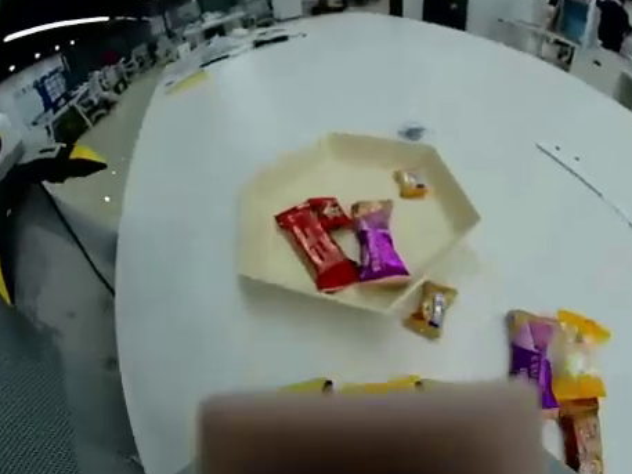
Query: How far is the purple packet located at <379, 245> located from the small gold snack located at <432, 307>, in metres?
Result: 0.061
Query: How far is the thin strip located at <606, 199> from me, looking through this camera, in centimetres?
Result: 23.0
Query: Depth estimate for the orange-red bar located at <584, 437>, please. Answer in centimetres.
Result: 9.5
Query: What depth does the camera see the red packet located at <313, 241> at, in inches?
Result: 9.4
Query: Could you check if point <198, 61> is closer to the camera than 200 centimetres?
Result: Yes.
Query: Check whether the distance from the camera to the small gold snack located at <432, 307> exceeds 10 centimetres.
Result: Yes.
